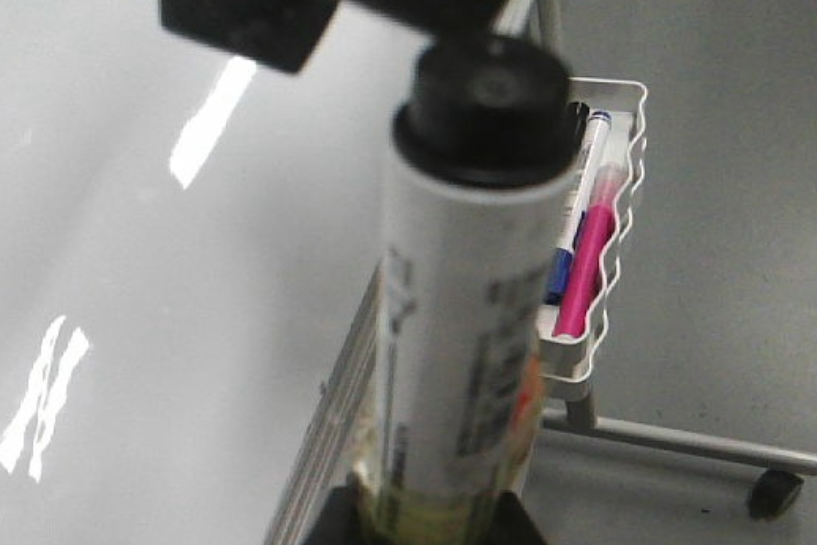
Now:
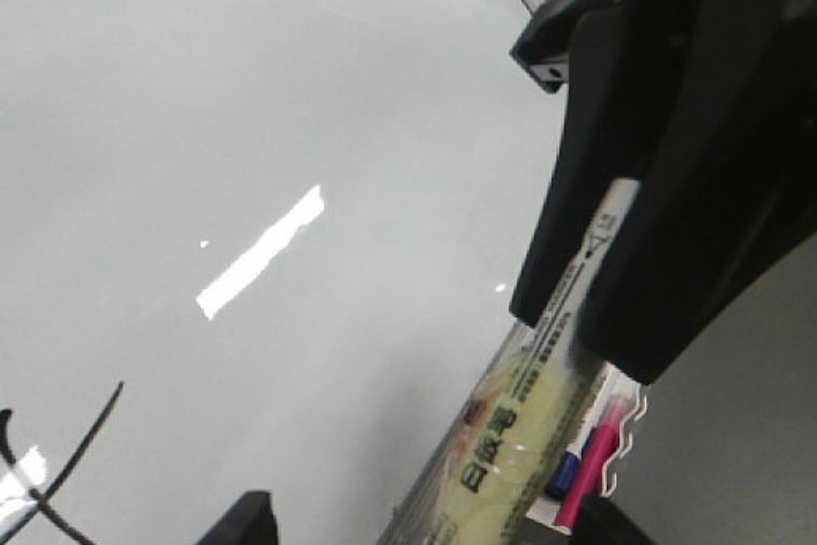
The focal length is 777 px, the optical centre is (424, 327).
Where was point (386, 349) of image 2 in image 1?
[262, 184]
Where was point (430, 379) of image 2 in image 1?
[336, 210]
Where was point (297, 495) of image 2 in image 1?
[176, 404]
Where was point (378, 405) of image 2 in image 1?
[267, 260]
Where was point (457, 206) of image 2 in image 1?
out of view
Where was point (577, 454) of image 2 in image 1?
[568, 247]
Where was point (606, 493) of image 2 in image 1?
[608, 286]
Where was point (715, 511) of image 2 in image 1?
[741, 261]
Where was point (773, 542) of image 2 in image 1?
[806, 280]
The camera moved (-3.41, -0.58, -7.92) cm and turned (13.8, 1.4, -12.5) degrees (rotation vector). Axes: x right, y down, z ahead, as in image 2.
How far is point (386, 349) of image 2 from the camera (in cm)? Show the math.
In image 1: (262, 184)
Lens distortion: small
With the camera's turn undone = (262, 184) rotated by (-13.8, -1.4, 12.5) degrees = (260, 338)
Shift in x = 260 − 386 = -126 px
Pixels from centre = 260 − 424 = -164 px
Depth = (focal length × move right − pixels from centre × move ahead) / shift = (777 × (-3.41) − (-164) × (-7.92)) / (-126) = (-2649.57 − 1298.88) / (-126) = -3948.45 / (-126) = 31.3 cm
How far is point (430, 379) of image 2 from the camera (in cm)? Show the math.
In image 1: (336, 210)
Lens distortion: small
With the camera's turn undone = (336, 210) rotated by (-13.8, -1.4, 12.5) degrees = (325, 378)
Shift in x = 325 − 430 = -105 px
Pixels from centre = 325 − 424 = -99 px
Depth = (focal length × move right − pixels from centre × move ahead) / shift = (777 × (-3.41) − (-99) × (-7.92)) / (-105) = (-2649.57 − 784.08) / (-105) = -3433.65 / (-105) = 32.7 cm
